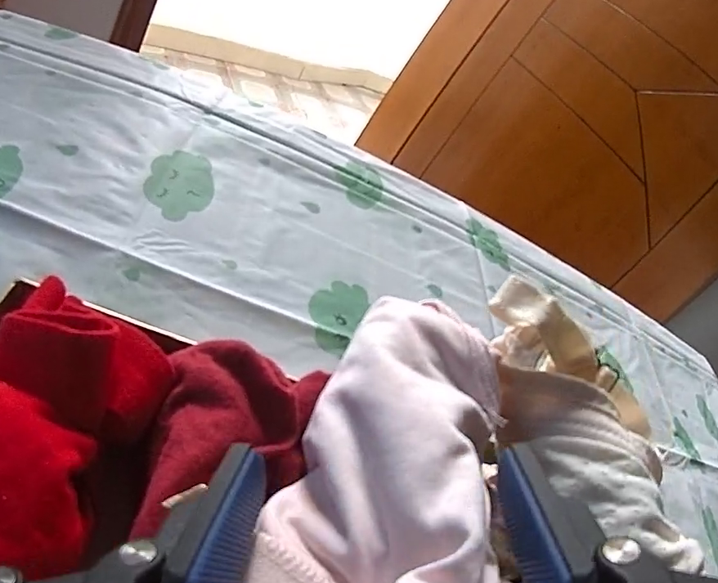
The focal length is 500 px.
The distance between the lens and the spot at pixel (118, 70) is 12.7 in.
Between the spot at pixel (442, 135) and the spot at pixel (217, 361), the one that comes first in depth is the spot at pixel (217, 361).
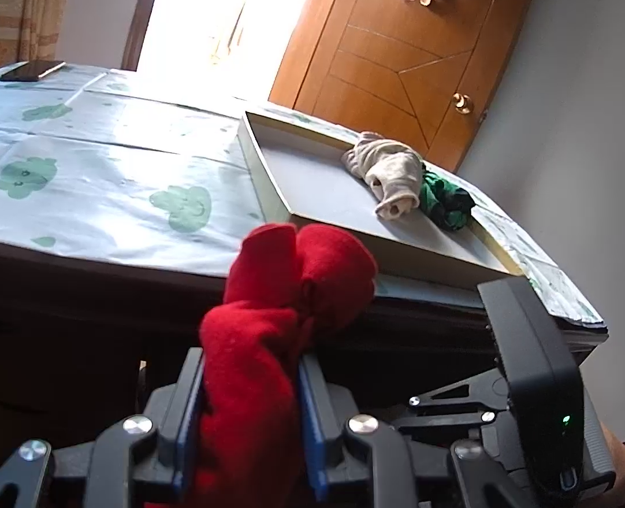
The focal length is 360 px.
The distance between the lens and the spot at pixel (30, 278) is 5.2 in.
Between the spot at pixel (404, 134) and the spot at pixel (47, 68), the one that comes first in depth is the spot at pixel (47, 68).
